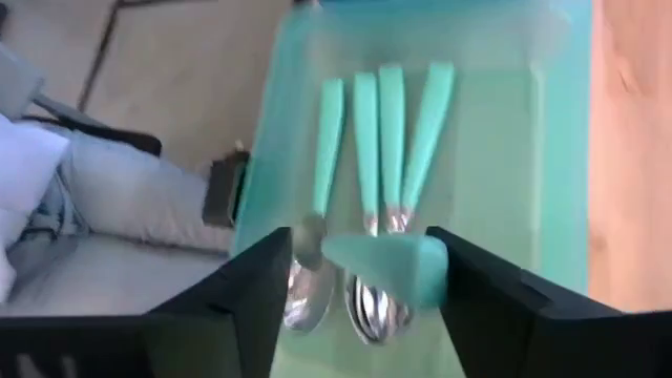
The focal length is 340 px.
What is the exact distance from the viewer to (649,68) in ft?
0.706

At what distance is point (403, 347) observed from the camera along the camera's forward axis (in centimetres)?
22.1

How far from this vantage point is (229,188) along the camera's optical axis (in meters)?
0.232

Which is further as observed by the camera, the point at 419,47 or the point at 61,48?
the point at 61,48

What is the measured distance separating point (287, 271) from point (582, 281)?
0.627ft

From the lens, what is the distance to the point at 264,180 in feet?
0.812

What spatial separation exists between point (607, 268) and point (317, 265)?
179mm

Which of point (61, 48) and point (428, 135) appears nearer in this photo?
point (428, 135)

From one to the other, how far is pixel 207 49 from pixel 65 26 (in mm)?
1005

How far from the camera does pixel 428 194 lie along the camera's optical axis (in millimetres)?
240

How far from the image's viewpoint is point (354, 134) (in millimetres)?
268

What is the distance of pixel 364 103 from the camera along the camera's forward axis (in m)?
0.259

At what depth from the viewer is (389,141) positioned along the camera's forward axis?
0.247m

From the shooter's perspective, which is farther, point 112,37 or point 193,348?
point 112,37

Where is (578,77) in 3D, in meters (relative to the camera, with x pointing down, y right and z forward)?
(-0.075, 0.163, 0.227)

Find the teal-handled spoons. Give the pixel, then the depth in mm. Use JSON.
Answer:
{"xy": [383, 158], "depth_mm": 244}

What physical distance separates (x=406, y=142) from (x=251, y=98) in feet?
3.596

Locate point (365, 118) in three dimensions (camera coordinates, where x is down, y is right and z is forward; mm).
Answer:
(-53, 24, 257)
